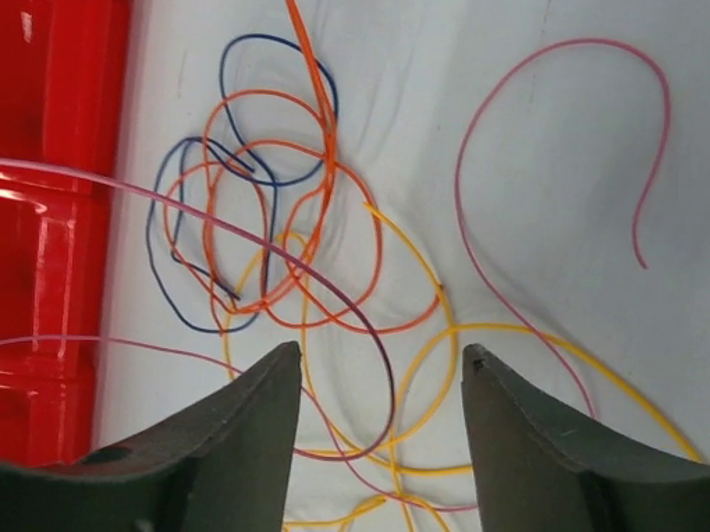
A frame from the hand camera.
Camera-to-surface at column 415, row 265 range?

8.3 inches.

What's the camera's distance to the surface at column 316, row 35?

9.5 inches.

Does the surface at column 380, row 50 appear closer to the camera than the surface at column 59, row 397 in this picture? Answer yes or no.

Yes.

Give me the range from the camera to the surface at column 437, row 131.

8.0 inches.

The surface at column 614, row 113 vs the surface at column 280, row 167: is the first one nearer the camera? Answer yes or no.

Yes.

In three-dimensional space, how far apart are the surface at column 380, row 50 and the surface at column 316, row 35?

1.5 inches.

